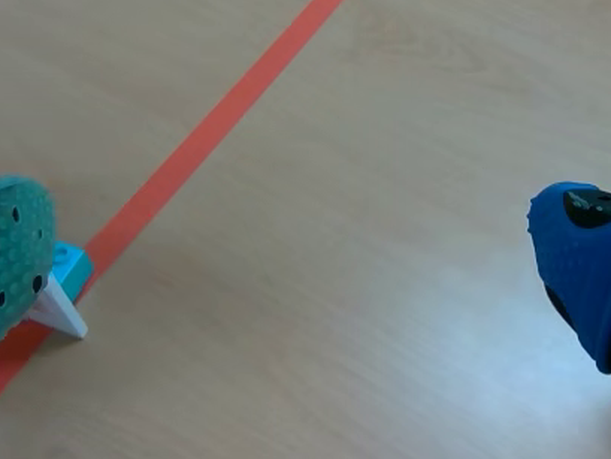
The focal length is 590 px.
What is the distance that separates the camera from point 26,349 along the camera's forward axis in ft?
1.036

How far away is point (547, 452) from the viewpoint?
11.00 inches

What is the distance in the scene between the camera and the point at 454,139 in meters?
0.371

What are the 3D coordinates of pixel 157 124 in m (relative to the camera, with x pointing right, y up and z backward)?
(-0.096, 0.069, -0.385)

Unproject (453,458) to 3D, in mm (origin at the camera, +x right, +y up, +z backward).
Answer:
(71, -109, -281)

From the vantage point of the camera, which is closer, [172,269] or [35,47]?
[172,269]

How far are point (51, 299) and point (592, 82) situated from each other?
1.191 feet

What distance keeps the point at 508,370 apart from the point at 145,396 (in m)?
0.184

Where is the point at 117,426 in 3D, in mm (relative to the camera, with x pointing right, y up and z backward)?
(-90, -95, -295)

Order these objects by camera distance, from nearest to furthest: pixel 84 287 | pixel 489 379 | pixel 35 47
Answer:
pixel 489 379
pixel 84 287
pixel 35 47

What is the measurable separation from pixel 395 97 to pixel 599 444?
9.38 inches

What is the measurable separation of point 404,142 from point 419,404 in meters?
0.163

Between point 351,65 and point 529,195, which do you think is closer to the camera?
point 529,195

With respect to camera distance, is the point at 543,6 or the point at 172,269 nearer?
the point at 172,269

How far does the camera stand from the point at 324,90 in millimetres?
396

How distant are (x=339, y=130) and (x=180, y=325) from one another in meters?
0.156

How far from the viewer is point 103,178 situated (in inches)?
14.40

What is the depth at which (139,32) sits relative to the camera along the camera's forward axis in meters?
0.427

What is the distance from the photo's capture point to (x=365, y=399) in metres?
0.296

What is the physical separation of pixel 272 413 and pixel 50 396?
0.111m

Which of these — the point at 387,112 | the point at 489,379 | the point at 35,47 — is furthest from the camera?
the point at 35,47

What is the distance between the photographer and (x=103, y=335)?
31.8cm

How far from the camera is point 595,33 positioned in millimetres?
412
